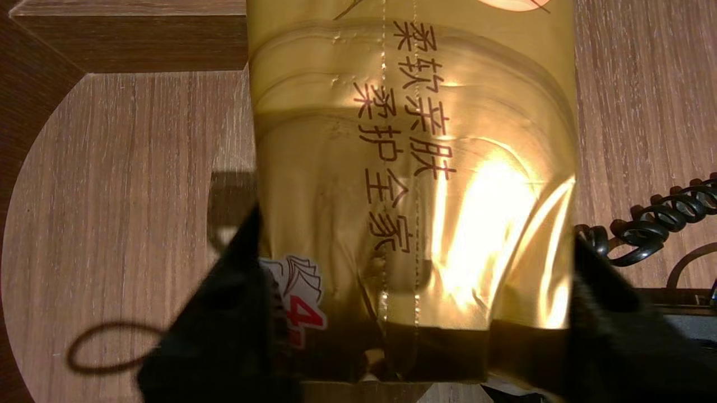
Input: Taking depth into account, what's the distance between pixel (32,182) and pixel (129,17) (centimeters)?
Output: 13.1cm.
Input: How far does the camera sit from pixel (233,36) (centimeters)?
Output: 22.0cm.
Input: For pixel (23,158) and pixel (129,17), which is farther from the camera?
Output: Pixel (23,158).
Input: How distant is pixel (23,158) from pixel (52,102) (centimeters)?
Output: 4.3cm.
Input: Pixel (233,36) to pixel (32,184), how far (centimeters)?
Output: 16.7cm.
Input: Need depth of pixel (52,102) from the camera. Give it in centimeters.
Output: 24.5cm.
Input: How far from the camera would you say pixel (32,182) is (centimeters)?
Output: 23.6cm.
